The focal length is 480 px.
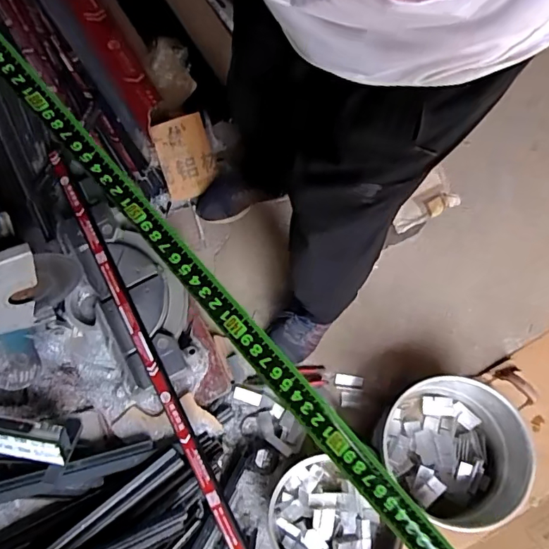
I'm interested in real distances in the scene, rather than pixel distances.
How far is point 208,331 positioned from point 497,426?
0.671 m

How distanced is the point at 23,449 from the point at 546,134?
60.19 inches

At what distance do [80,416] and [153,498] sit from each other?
0.263 metres

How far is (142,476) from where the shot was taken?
996mm

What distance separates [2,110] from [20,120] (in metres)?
0.061

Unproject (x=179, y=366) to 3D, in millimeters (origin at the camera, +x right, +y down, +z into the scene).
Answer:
(-218, 212, 1055)

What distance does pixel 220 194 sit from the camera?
1.275 meters

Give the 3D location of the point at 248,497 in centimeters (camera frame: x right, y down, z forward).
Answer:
(-6.1, 51.5, 105.6)

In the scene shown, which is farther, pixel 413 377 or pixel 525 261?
pixel 525 261

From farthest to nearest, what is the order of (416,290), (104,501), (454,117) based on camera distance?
(416,290), (104,501), (454,117)

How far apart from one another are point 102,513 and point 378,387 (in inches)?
27.34

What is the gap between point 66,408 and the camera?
1.072 meters

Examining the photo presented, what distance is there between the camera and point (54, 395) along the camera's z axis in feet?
3.527

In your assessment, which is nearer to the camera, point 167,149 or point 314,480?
point 314,480

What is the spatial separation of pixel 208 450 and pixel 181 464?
7.5 cm

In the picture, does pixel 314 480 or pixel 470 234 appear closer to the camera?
pixel 314 480

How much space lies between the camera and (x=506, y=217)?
1.351m

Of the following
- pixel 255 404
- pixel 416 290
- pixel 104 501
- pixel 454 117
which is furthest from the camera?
pixel 416 290

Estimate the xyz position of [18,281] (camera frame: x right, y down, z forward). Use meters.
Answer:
(-0.449, 0.013, 0.796)

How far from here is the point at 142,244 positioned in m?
1.166

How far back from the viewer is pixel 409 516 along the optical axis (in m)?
0.301

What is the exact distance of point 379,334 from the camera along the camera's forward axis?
1171 mm

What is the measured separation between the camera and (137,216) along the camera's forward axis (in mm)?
313
